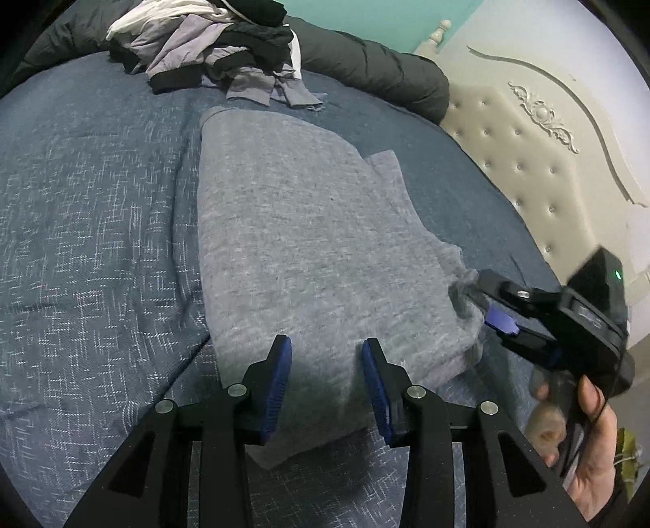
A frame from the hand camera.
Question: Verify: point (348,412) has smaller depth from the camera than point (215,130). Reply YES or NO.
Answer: YES

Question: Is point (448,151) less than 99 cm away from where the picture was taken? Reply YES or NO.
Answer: YES

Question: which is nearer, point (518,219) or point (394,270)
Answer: point (394,270)

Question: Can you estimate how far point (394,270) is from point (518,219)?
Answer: 75.8 cm

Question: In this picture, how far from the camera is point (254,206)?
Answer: 16.2 cm

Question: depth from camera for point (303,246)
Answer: 16.0 cm

